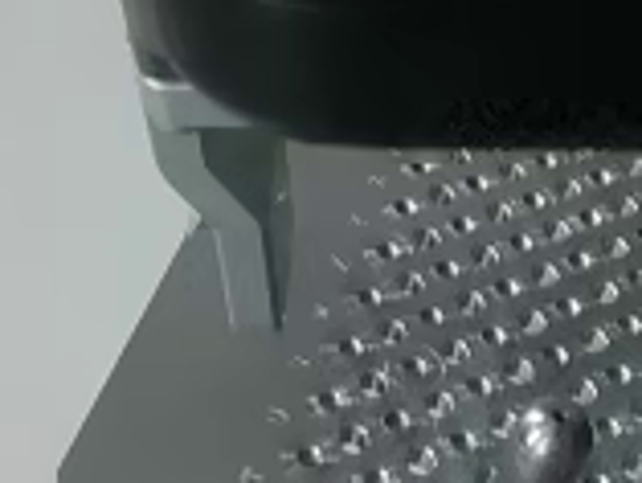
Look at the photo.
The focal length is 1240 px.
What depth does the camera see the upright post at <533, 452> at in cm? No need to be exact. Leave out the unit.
18
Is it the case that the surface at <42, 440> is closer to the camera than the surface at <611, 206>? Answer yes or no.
yes
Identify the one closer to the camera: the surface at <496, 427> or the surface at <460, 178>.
surface at <496, 427>
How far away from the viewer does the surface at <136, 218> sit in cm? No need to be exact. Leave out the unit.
42
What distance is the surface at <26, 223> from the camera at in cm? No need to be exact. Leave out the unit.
42
